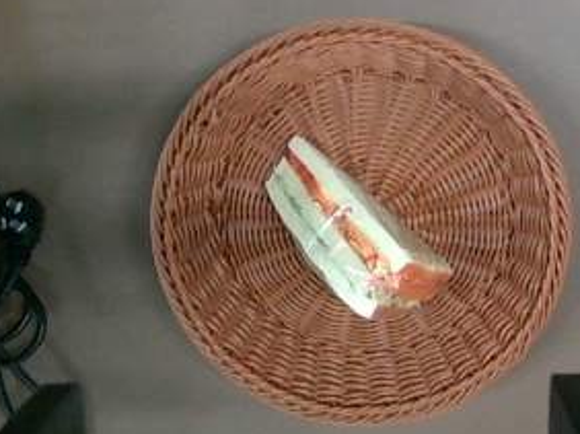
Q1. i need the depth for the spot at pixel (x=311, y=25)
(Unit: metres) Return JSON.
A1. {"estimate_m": 0.530}

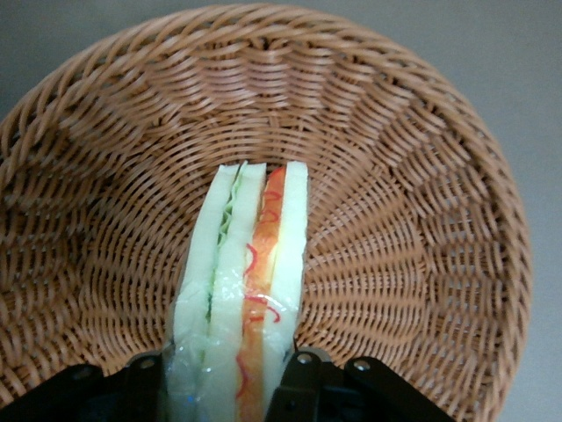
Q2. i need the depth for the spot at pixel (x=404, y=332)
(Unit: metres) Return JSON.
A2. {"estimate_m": 0.228}

